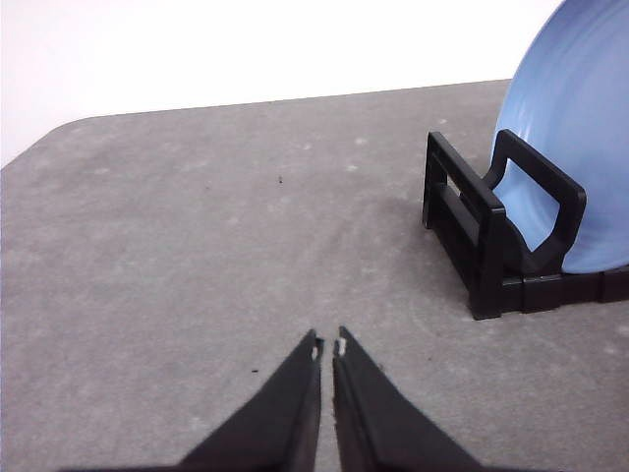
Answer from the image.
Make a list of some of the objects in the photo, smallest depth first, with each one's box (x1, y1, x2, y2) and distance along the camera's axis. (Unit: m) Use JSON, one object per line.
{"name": "black dish rack", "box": [423, 130, 629, 320], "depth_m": 0.264}
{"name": "blue plate", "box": [495, 0, 629, 273], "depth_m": 0.341}

